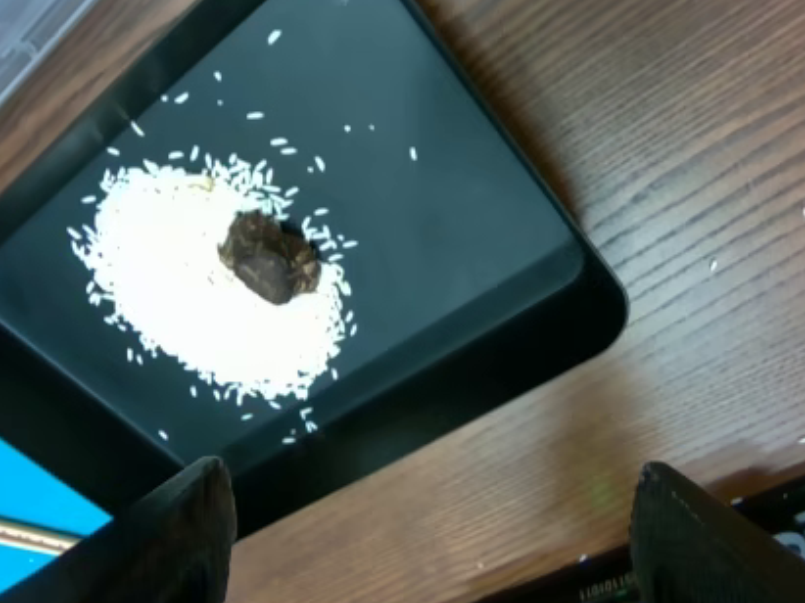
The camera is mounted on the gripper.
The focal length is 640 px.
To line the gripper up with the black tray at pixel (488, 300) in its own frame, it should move 26 millimeters to the right and 64 millimeters down.
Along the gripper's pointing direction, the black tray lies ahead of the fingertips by 183 millimeters.
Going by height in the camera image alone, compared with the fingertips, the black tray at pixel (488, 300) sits higher.
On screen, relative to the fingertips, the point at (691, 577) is lower.
